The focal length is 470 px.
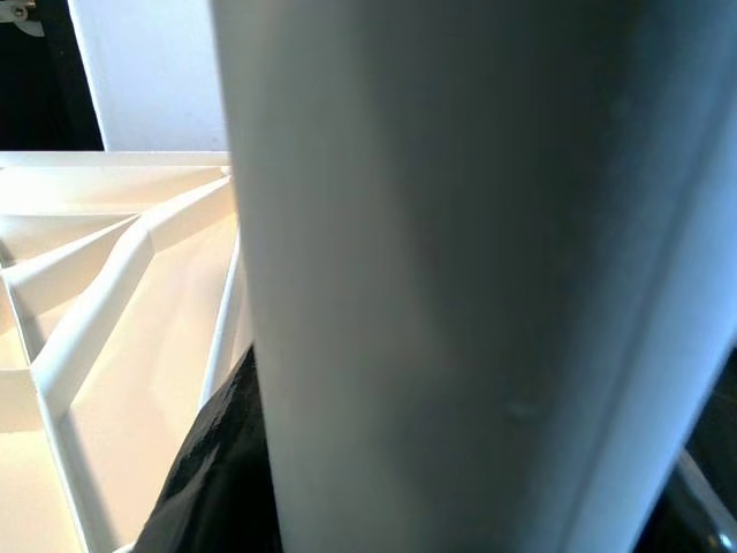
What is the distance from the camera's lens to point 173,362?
0.809 ft

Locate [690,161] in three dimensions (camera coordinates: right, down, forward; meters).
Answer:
(0.029, -0.009, 0.041)

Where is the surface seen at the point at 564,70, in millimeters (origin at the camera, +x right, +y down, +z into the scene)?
(16, -16, 38)

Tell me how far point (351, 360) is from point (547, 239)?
2.4 cm

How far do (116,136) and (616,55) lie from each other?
720 millimetres

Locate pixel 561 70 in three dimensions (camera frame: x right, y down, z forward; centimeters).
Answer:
(1.6, -1.6, 3.8)

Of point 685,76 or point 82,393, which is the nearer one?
point 685,76

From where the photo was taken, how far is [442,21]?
0.038 metres

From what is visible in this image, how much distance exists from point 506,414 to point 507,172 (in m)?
0.026

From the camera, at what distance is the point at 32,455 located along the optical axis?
0.621 feet

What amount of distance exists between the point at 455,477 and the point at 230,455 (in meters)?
0.030

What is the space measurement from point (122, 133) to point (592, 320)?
71.5 centimetres

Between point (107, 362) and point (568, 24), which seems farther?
point (107, 362)

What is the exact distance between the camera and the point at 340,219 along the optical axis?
0.046m

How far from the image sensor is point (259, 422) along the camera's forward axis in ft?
0.212

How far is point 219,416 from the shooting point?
2.62 inches

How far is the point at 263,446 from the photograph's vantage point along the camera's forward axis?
0.207 feet

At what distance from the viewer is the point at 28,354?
237 mm

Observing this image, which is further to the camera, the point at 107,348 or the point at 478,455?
the point at 107,348

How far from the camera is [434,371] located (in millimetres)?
49

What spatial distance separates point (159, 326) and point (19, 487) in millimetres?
110
